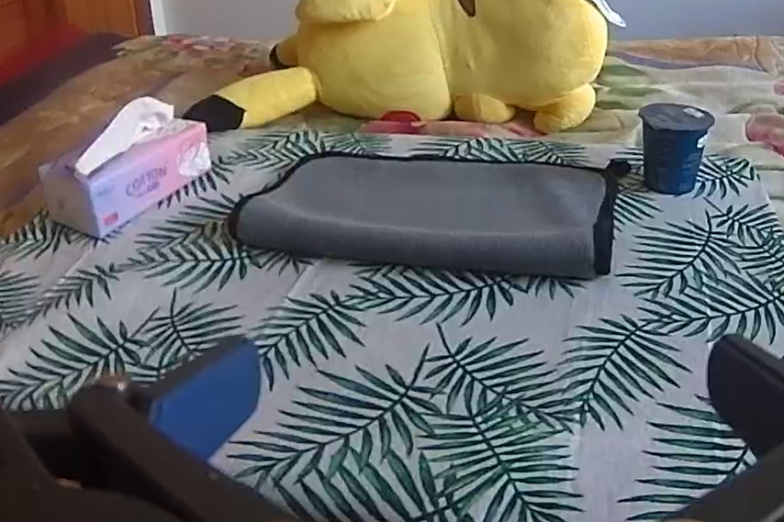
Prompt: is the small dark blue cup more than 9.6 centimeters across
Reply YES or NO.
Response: NO

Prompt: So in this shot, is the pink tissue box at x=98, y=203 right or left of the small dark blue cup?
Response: Left

